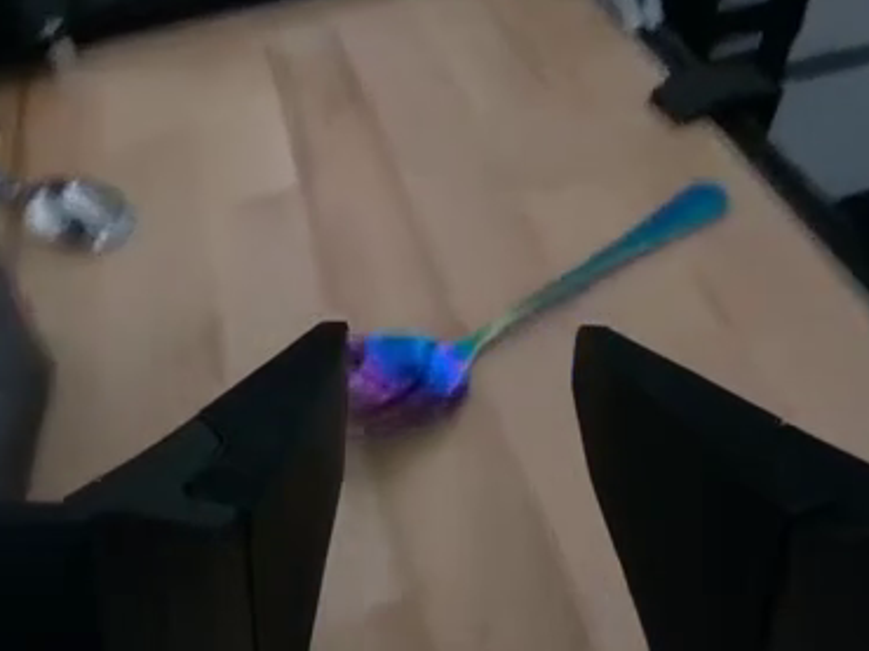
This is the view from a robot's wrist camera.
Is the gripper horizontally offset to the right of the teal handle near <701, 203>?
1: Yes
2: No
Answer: 2
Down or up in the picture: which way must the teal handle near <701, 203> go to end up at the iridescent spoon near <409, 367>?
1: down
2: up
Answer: 1
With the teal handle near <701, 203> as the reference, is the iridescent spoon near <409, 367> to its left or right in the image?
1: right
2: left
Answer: 2
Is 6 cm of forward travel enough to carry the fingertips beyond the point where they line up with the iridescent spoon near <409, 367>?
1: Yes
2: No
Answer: 2
